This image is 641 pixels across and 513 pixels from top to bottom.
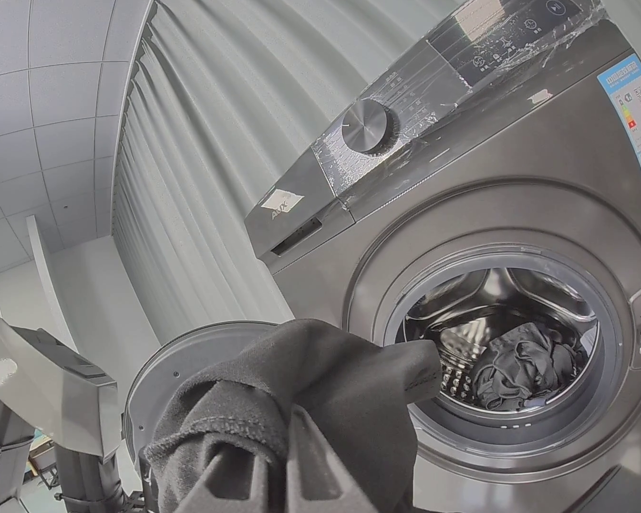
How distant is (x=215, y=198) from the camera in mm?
1306

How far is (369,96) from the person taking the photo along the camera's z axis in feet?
0.862

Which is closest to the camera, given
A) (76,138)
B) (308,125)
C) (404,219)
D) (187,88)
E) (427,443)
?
(404,219)

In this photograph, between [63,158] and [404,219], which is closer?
[404,219]

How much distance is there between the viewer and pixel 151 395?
0.977 feet

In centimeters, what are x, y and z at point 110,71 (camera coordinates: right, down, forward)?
(-166.8, -164.2, 133.7)

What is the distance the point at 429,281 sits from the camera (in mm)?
294

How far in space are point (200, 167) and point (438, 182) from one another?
1.408m

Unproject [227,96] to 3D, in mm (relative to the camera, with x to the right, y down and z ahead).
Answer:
(-427, -804, 1051)

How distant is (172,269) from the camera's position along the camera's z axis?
78.11 inches

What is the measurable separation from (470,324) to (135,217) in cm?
304.1

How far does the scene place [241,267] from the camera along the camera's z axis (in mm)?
1352

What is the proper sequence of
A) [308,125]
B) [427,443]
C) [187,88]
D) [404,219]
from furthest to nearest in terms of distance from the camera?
[187,88], [308,125], [427,443], [404,219]

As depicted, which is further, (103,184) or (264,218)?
(103,184)

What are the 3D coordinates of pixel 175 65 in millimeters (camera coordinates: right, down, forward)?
(-861, -1262, 1185)

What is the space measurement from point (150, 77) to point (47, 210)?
2284 mm

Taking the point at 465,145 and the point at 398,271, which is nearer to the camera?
the point at 465,145

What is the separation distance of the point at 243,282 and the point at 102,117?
2.256m

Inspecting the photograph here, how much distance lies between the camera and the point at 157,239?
2021mm

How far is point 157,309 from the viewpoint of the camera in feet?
8.918

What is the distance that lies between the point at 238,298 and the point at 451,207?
1.392 m

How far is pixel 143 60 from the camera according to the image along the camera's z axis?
1.399 metres

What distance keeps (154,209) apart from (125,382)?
2.698m
